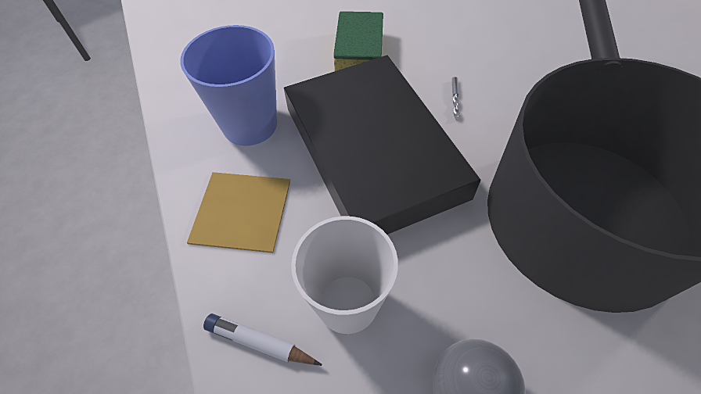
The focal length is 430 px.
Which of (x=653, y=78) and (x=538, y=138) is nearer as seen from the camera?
(x=653, y=78)

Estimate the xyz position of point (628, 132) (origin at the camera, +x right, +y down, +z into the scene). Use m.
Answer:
(0.286, -0.066, 0.442)

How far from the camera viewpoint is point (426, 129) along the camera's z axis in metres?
0.448

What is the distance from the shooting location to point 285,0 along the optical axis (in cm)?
64.1

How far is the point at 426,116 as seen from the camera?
1.502 feet

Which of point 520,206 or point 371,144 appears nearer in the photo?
point 520,206

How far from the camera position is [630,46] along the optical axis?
1.867 feet

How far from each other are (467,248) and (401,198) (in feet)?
0.268

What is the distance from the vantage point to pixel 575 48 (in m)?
0.569

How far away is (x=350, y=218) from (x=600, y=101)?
0.944 ft

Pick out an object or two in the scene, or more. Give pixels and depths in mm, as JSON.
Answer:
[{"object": "marker", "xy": [257, 340], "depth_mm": 356}, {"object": "cup", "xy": [230, 64], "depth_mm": 475}, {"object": "sponge", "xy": [357, 38], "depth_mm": 536}]

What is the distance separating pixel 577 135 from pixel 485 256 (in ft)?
0.591

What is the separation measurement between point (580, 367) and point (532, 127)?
0.227m

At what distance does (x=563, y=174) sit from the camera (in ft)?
1.489

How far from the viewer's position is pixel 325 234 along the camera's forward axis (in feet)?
1.111

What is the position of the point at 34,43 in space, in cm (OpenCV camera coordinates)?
(-151.0, -73.4, 204.9)

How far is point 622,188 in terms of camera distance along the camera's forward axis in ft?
1.455

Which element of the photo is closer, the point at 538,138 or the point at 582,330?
the point at 582,330
